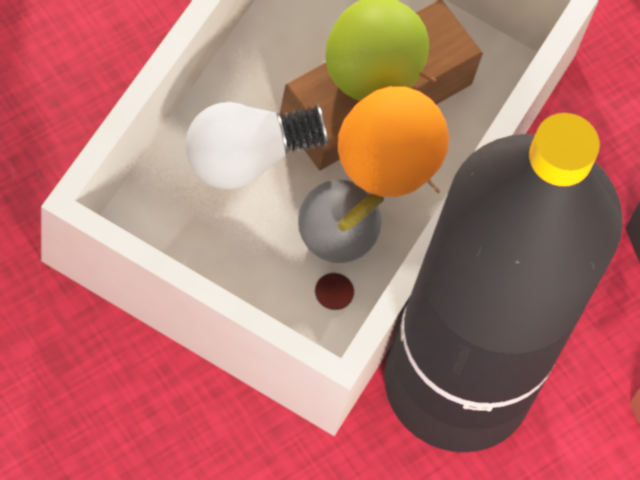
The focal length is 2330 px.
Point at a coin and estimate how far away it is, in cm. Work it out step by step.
Pixel: (334, 291)
Opposite edges: (315, 291), (353, 291)
Span in pixels = 353 - 315 = 38 px
True span ≈ 2.2 cm
Depth = focal length × true span / span in pixels = 2330 × 2.2 / 38 = 134.9 cm
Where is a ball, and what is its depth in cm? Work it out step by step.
Pixel: (326, 220)
Opposite edges: (316, 187), (361, 255)
Span in pixels = √((361 - 316)² + (255 - 187)²) = 82 px
True span ≈ 4.8 cm
Depth = focal length × true span / span in pixels = 2330 × 4.8 / 82 = 136.4 cm
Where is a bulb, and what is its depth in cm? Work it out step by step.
Pixel: (248, 141)
Opposite edges: (256, 109), (256, 178)
Span in pixels = 178 - 109 = 69 px
True span ≈ 4.0 cm
Depth = focal length × true span / span in pixels = 2330 × 4.0 / 69 = 135.1 cm
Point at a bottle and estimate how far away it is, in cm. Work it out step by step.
Pixel: (503, 284)
Opposite edges: (426, 251), (583, 310)
Span in pixels = √((583 - 426)² + (310 - 251)²) = 168 px
True span ≈ 8.7 cm
Depth = focal length × true span / span in pixels = 2330 × 8.7 / 168 = 120.7 cm
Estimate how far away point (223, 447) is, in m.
1.330
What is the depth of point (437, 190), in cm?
133.6
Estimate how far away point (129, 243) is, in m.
1.294
